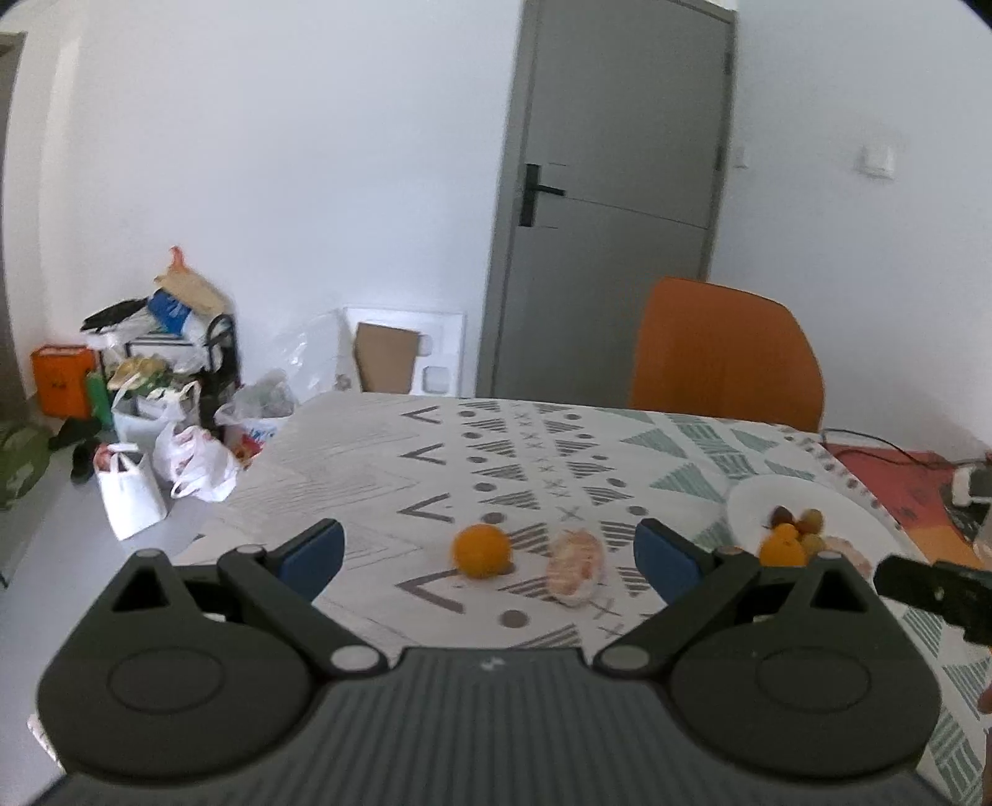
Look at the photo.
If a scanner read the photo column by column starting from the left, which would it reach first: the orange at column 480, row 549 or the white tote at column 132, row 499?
the white tote
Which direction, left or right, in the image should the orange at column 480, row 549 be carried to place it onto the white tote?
left
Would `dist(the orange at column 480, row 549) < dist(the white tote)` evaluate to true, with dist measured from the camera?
yes
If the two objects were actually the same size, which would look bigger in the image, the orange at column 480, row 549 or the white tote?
the orange
